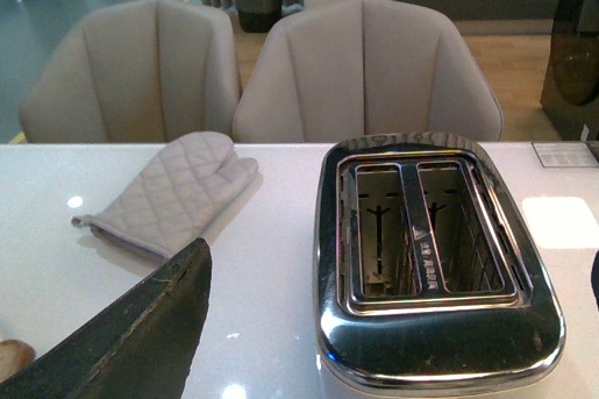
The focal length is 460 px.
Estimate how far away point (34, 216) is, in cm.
63.6
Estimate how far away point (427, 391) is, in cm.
24.3
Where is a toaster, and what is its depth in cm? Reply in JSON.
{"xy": [437, 334], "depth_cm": 26.0}
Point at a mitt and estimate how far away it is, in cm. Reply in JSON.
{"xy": [171, 191], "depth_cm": 63.6}
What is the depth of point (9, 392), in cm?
6.0
